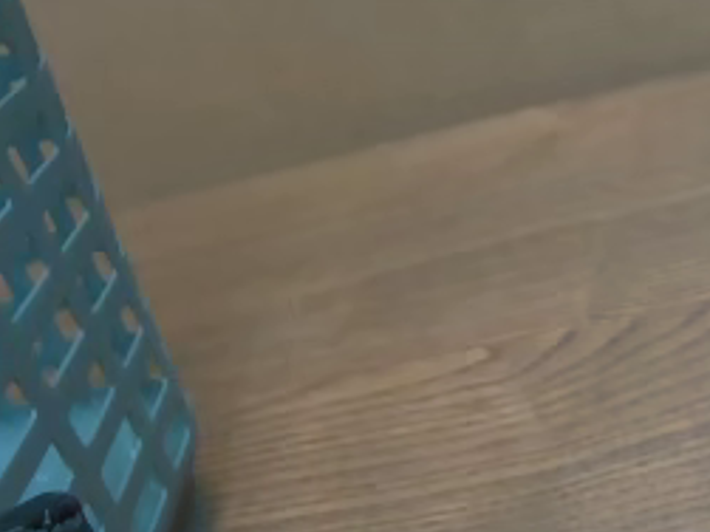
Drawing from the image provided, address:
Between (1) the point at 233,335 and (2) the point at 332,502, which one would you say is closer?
(2) the point at 332,502

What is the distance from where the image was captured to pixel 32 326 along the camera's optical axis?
0.900 ft

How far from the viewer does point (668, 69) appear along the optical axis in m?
0.59

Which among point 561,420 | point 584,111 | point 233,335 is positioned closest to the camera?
point 561,420

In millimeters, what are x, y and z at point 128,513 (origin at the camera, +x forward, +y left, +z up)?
(304, 66, -75)

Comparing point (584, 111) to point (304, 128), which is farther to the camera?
point (304, 128)

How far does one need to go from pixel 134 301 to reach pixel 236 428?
0.12 meters

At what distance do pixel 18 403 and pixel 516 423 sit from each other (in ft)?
0.59

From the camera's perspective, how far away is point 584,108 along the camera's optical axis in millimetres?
584

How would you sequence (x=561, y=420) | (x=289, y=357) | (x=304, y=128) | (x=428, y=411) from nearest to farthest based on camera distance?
(x=561, y=420), (x=428, y=411), (x=289, y=357), (x=304, y=128)

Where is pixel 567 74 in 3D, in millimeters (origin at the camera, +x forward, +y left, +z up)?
(610, -144, 131)

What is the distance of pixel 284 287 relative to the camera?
53.1 cm

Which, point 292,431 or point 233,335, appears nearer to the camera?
point 292,431

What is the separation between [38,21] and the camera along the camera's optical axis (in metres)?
0.69

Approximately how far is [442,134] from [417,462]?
1.021ft

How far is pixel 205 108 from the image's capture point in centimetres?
69.1

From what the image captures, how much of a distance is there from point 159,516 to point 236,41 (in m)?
0.41

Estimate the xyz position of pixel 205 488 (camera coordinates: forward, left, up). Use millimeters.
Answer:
(407, 59, -91)

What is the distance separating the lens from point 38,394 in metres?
0.27

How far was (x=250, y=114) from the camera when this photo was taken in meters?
0.69

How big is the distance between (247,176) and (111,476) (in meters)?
0.44

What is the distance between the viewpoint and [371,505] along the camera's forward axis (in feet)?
1.18

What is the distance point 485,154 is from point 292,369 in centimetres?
20.2
